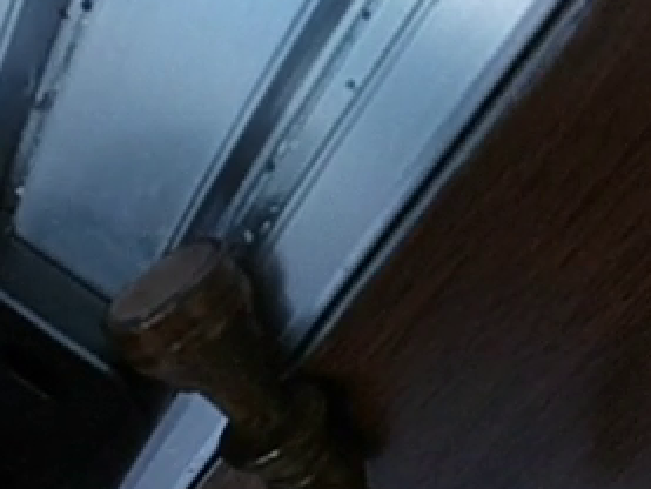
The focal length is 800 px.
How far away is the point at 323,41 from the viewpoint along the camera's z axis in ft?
0.248

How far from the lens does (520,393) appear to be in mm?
93

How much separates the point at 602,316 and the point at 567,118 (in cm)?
2.4

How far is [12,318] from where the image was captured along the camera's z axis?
9.7 centimetres

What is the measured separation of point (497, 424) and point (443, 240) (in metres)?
0.027

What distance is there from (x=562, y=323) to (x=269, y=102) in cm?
4.0

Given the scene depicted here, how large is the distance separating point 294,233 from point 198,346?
0.054 ft

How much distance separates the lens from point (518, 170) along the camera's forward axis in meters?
0.077

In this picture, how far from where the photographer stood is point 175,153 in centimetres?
8.6

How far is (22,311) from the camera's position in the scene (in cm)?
9.7

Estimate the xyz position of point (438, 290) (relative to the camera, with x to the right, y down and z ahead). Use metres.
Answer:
(0.012, 0.005, 0.088)

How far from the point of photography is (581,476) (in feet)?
0.320

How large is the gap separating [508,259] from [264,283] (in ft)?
0.093

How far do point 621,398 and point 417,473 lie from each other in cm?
3.1

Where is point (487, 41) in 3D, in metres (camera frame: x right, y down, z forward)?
(0.015, -0.019, 0.070)

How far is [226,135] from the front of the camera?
8.3 cm

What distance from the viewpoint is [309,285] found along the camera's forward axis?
0.091 m

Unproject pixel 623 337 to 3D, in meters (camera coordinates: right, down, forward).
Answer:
(0.033, 0.011, 0.084)

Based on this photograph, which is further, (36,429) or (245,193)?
(36,429)
